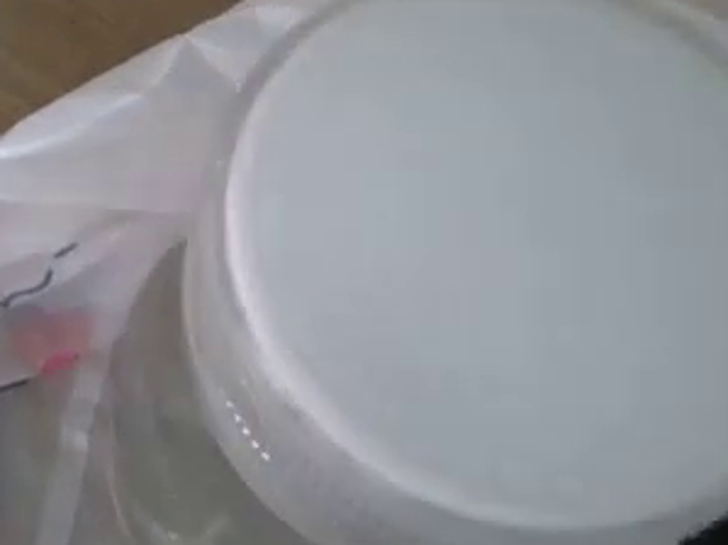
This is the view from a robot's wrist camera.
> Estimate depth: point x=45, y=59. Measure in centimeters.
26.4
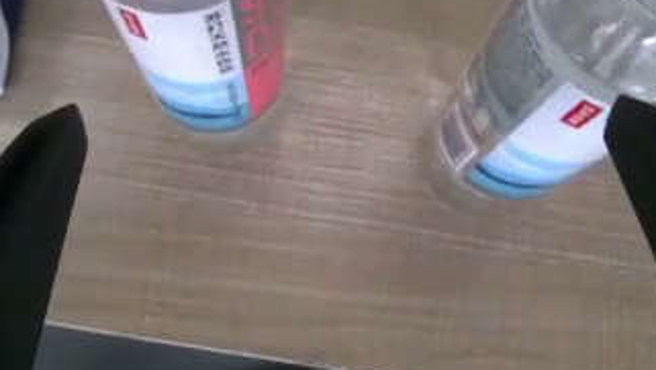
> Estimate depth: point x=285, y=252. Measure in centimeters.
30.8
